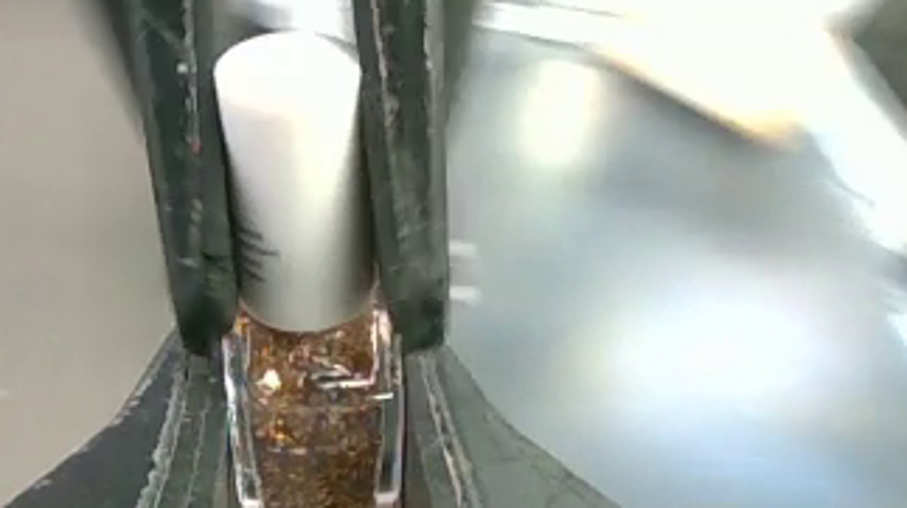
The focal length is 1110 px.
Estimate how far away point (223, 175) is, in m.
0.12
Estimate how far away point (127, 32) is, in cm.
11.3
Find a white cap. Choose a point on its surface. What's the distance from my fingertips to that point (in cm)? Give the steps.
Where the fingertips would meet: at (314, 351), depth ≈ 14.9 cm
White cap: at (290, 85), depth ≈ 10.8 cm
Forward = object depth − fingertip depth = 10.8 − 14.9 = -4.1 cm
Right of the fingertips ≈ -0.1 cm
Down from the fingertips ≈ -3.1 cm
Straight-line distance = √(forward² + right² + down²) = √((-4.1)² + (-0.1)² + (-3.1)²) = 5.1 cm
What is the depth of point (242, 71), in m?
0.11
